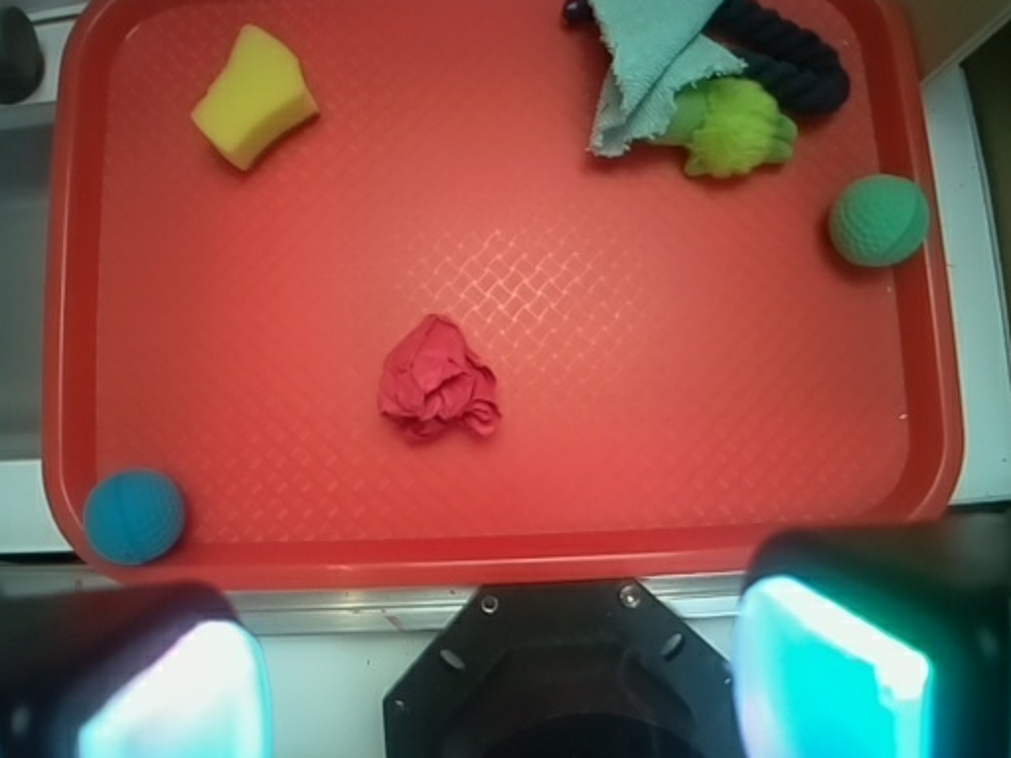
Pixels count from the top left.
[request] Give an estimate of the overall length of the yellow sponge. Reply in plain English.
[reply] The longest visible dimension of the yellow sponge is 5.3 cm.
[request] What is the depth value of the teal cloth? Reply in plain English.
[reply] The z-distance from the camera to the teal cloth is 27.1 cm.
[request] Set the gripper width for the blue yarn ball near (135, 516): how wide is it? Reply in plain English.
[reply] The blue yarn ball near (135, 516) has a width of 4.0 cm.
[request] For my lab report, what is the width of the yellow-green toy? Reply in plain English.
[reply] The width of the yellow-green toy is 4.2 cm.
[request] Estimate the distance from the camera to the red paper. Reply in plain English.
[reply] The distance from the camera to the red paper comes out to 25.4 cm.
[request] What's the 3D distance the yellow sponge near (253, 97) to the green ball near (879, 220)? Reply in plain English.
[reply] From the yellow sponge to the green ball near (879, 220) it is 27.8 cm.
[request] Any idea how wide the green ball near (879, 220) is? Reply in plain English.
[reply] A gripper closing on the green ball near (879, 220) needs an opening of about 4.3 cm.
